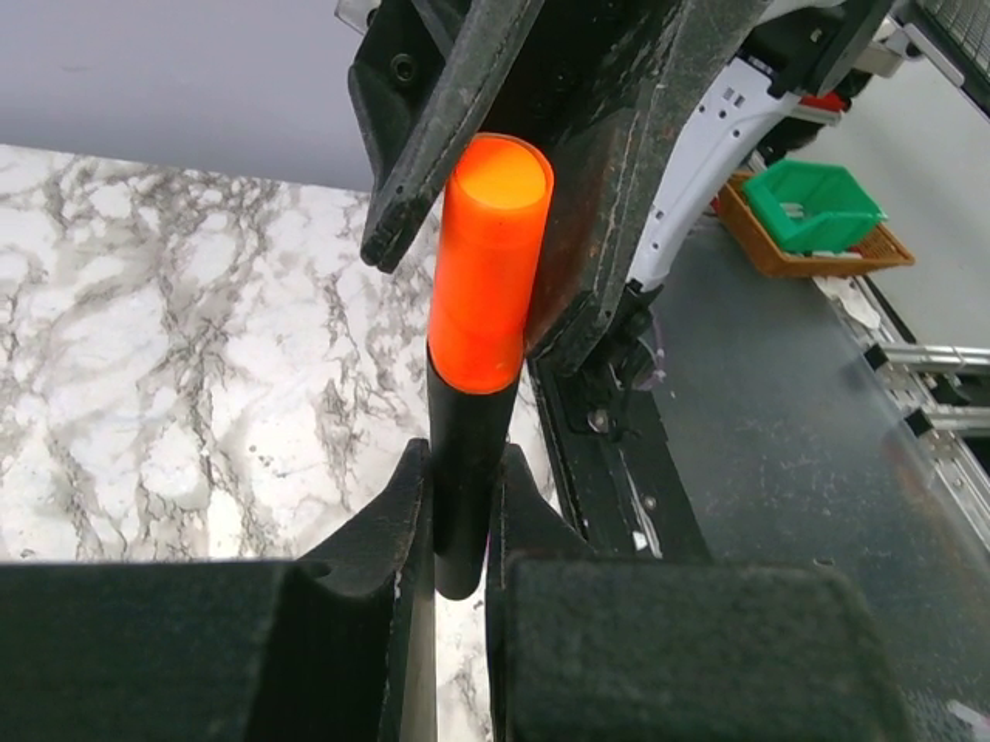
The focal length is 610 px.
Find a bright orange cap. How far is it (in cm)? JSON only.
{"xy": [500, 186], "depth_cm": 8.1}
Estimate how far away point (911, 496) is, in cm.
71.6
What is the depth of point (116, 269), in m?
0.59
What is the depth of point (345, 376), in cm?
59.1
